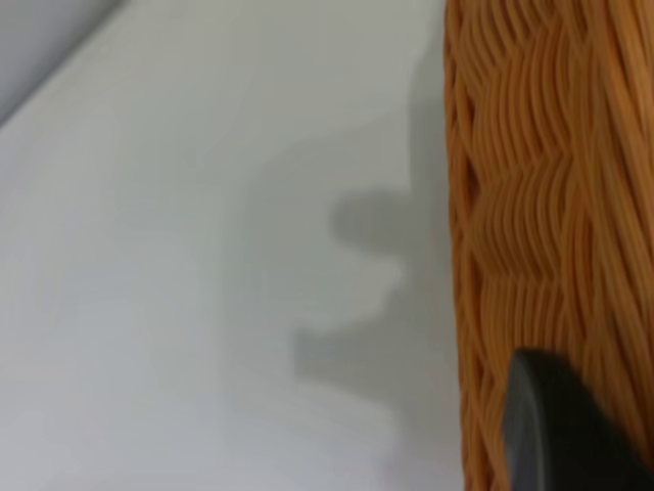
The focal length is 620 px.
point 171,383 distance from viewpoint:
30.0 centimetres.
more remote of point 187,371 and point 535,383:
Point 187,371.
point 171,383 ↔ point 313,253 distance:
9.2 centimetres.
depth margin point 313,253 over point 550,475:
20.6 centimetres.
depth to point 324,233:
29.1 centimetres.
